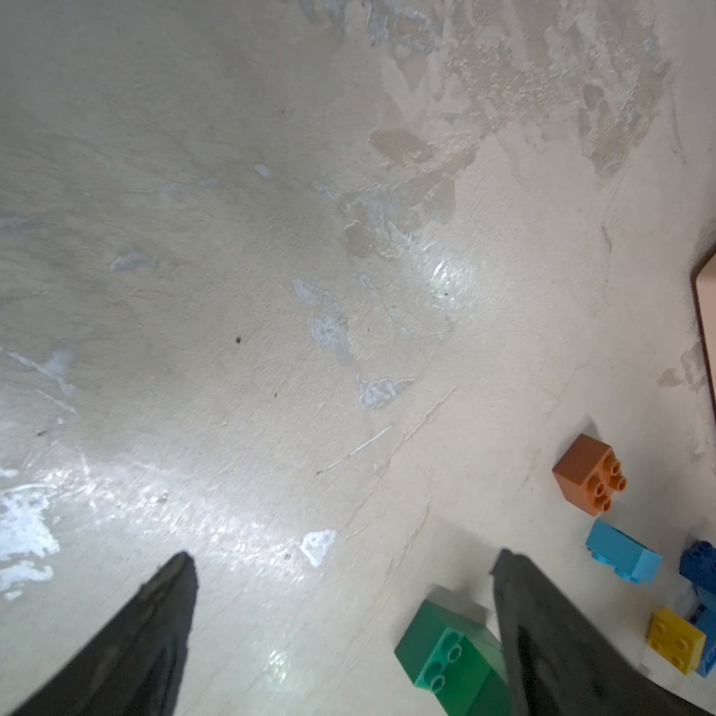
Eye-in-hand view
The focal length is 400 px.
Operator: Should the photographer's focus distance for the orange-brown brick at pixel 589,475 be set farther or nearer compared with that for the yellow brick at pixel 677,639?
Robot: nearer
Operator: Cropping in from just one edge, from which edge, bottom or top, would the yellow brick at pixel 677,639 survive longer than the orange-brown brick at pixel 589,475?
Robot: top
